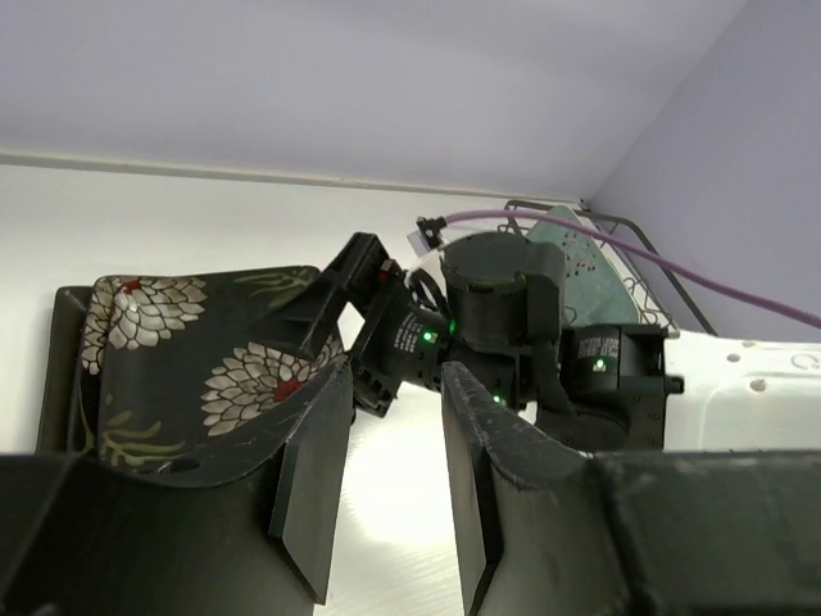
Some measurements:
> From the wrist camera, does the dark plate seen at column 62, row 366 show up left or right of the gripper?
Relative to the gripper, the dark plate seen at column 62, row 366 is on the left.
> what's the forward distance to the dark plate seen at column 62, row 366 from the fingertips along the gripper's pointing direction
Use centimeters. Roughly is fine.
Moving straight along its axis, the tool tip reaches the level of the dark plate seen at column 62, row 366 after 14 centimeters.
